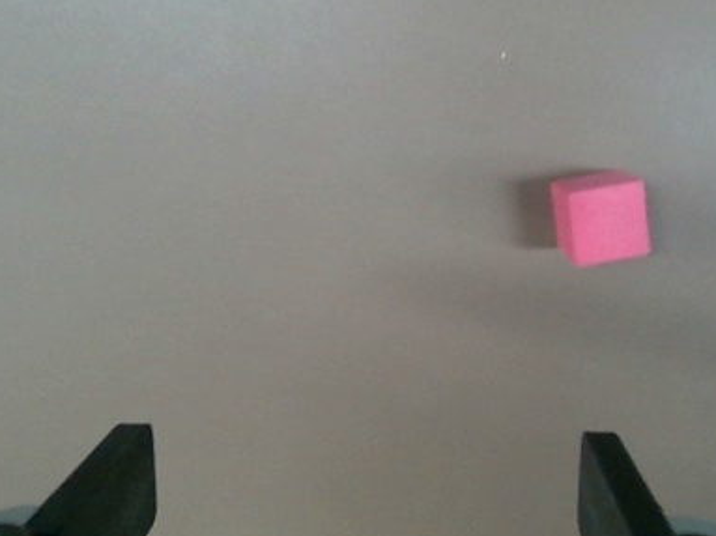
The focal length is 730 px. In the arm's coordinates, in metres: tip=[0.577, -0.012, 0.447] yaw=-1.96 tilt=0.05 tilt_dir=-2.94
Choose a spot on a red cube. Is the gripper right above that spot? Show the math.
Red cube: at (601, 219)
Spot straight below the gripper: (387, 204)
Offset right in the image ≈ 0.165 m
Offset up in the image ≈ -0.007 m
Image right, in the arm's axes = (cos(yaw), sin(yaw)) = (cos(-1.96), sin(-1.96)) = (-0.379, -0.925)
Image up, in the arm's axes = (-sin(yaw), cos(yaw)) = (0.925, -0.379)
Move = offset right · image right + offset up · image up = 0.165 · (-0.379, -0.925) + (-0.007) · (0.925, -0.379) = (-0.069, -0.150) m
Goal = tip + move = (0.577, -0.012) + (-0.069, -0.150) = (0.508, -0.162) m
Distance to move = √((-0.069)² + (-0.150)²) = 0.165 m
Lined up (within 0.02 m)? 0.165 ≥ 0.02, so no
